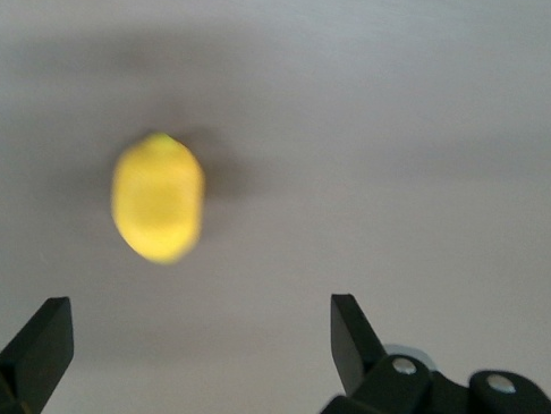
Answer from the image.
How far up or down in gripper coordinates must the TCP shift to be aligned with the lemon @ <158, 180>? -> Up 2.3 centimeters.
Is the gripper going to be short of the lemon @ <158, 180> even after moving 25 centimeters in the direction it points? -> No.
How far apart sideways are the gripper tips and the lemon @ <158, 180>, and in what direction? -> Left 3.4 centimeters.
